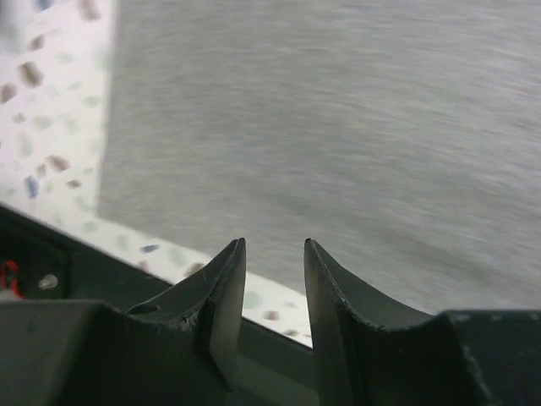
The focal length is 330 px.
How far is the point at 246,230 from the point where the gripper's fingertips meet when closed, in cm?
10.4

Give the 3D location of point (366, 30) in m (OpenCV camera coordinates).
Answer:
(0.052, -0.104, 0.193)

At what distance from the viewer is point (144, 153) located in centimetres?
25.8

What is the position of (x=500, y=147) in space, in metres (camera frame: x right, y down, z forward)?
(0.129, -0.035, 0.190)

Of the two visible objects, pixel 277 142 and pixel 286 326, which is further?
pixel 286 326

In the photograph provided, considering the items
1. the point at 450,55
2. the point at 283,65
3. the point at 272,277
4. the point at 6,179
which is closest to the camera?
the point at 450,55

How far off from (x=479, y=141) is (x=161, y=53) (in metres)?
0.21

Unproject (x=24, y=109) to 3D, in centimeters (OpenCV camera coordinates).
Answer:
(-21.5, -8.4, 27.9)

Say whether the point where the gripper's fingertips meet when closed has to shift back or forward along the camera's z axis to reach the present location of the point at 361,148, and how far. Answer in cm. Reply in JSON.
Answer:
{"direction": "forward", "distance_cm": 6.3}

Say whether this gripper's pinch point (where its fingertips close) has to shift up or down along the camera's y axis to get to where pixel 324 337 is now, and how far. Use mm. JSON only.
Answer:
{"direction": "down", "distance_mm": 18}

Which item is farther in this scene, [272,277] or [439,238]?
[272,277]

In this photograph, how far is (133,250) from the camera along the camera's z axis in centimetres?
28.7

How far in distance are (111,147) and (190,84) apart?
8.8cm

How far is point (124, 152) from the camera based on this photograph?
0.863 ft

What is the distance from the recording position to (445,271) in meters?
0.22

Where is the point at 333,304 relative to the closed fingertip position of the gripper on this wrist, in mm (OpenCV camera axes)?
(15, 5, -70)

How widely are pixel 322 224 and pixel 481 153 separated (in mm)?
106

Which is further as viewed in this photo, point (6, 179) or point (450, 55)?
point (6, 179)

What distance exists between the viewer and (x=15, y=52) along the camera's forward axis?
26.6cm

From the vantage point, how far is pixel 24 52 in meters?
0.26

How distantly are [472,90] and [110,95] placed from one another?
0.25 metres

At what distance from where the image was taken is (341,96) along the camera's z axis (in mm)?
207

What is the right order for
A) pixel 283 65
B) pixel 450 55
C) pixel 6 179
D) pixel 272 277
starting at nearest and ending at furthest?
pixel 450 55, pixel 283 65, pixel 272 277, pixel 6 179

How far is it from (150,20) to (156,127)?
7.2 cm

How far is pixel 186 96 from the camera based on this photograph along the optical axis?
0.23 m

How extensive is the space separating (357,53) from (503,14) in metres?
0.08

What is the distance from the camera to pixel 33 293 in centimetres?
32.6
